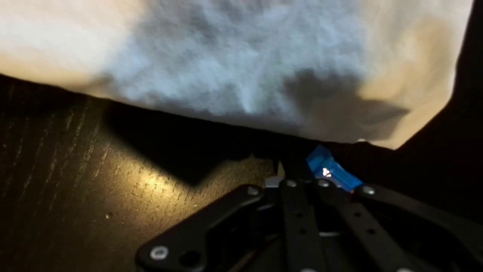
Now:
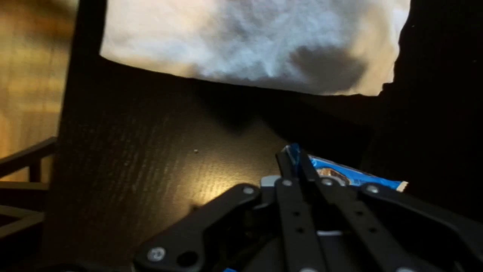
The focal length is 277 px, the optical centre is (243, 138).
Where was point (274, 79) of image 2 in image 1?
[254, 116]
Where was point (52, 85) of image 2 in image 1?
out of view
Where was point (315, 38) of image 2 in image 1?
[330, 59]
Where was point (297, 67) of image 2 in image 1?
[292, 101]
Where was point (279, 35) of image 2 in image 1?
[270, 43]
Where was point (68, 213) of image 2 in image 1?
out of view
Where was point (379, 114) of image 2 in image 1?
[387, 169]
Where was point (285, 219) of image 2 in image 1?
on the gripper
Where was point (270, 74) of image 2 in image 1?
[247, 108]
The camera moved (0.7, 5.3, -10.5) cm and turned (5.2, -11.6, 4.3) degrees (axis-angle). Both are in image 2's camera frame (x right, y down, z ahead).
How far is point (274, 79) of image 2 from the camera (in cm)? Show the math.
Match in image 1: (254, 116)
Lens distortion: small
Without the rotation = (254, 116) rotated by (-5.2, 11.6, -4.3) degrees = (310, 138)
Shift in y = 138 − 79 = 59 px
Pixels from centre = 138 − 138 = 0 px
Depth = (focal length × move down − pixels from centre × move ahead) / shift = (277 × 5.3 − 0 × (-10.5)) / 59 = (1468.1 − 0) / 59 = 1468.1 / 59 = 24.9 cm
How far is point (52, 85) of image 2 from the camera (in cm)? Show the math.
Match in image 1: out of view, so can't triangulate
Estimated depth ≈ 95.8 cm
